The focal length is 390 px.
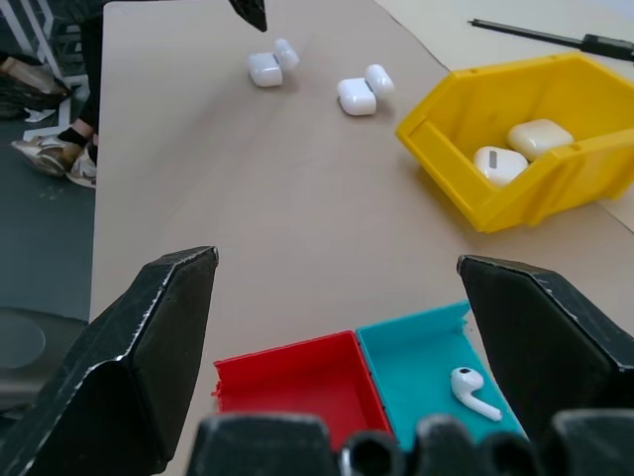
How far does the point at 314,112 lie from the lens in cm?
37.7

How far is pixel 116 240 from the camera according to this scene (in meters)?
0.26

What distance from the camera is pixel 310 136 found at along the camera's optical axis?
35.0 cm

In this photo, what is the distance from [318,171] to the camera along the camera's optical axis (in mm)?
317

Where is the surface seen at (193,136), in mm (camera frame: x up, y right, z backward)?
(90, -103, -343)

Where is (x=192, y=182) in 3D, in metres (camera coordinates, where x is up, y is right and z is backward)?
(0.043, -0.092, -0.303)

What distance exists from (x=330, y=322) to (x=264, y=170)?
145mm

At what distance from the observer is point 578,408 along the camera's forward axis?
0.06 m

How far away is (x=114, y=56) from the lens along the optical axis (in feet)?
1.43

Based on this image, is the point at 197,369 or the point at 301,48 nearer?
the point at 197,369

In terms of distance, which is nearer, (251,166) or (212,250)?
(212,250)

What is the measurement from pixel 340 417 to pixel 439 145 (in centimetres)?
19.9

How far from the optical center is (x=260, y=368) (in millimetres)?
193

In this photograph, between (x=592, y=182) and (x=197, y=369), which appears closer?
(x=197, y=369)

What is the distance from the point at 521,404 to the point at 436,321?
0.475 feet

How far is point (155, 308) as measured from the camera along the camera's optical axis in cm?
6.4

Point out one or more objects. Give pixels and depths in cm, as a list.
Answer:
- earbud (465,383): 20.2 cm
- blue tray (420,350): 22.2 cm

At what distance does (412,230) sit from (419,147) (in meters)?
0.07
